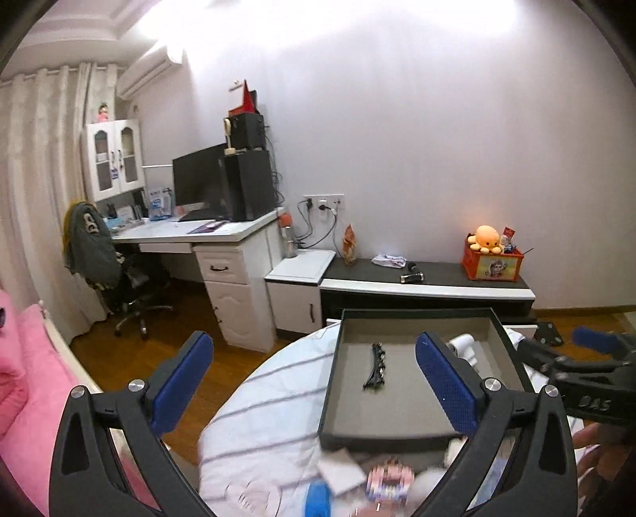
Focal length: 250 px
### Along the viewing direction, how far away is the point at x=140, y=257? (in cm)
Approximately 145.2 centimeters.

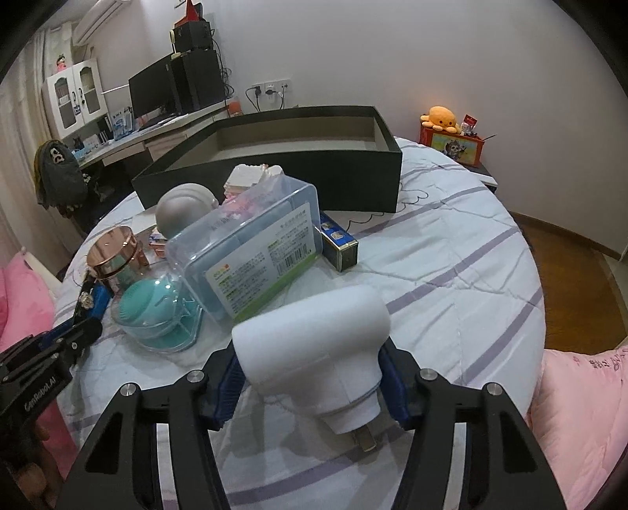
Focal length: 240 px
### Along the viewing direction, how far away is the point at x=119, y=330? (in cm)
Approximately 13.7 centimeters.

